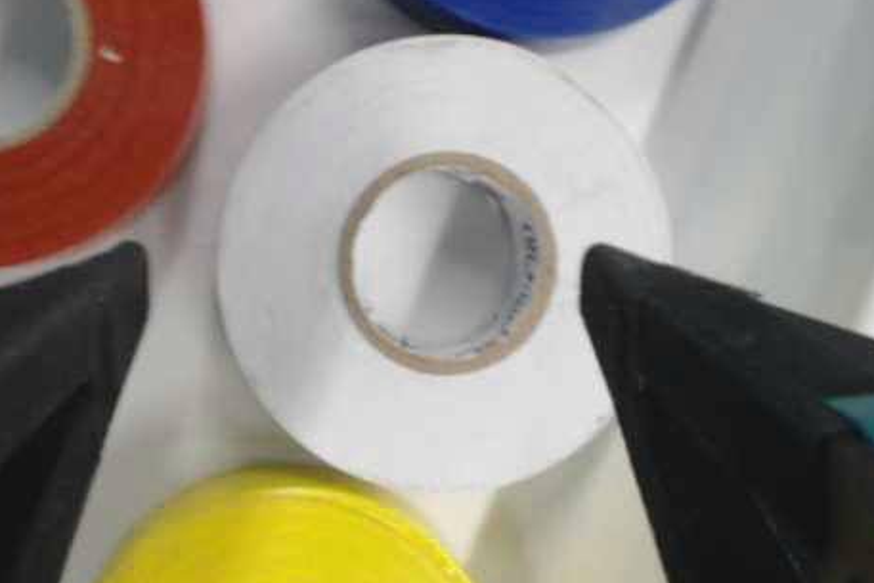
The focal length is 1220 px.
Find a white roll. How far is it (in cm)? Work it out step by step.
Location: (410, 406)
Edge pixels: (359, 474), (514, 46)
Size in the image = sqrt((514 - 359)^2 + (474 - 46)^2) = 455 px
Actual size: about 7.2 cm
Depth = focal length * actual size / size in the image = 1220 * 7.2 / 455 = 19.3 cm
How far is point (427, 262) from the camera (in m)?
0.217
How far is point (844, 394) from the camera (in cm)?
9.9
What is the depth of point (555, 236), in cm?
19.5
